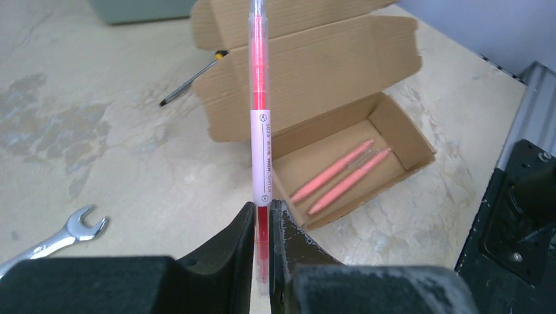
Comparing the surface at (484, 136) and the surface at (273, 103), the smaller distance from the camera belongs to the surface at (273, 103).
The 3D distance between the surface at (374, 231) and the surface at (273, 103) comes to 18.3 cm.
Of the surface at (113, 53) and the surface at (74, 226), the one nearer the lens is the surface at (74, 226).
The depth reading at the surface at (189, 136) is 33.3 cm.
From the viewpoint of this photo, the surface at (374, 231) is 32.0 cm away.
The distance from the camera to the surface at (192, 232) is 28.6 cm.
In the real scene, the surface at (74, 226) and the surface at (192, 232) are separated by 10.9 cm, point to point.
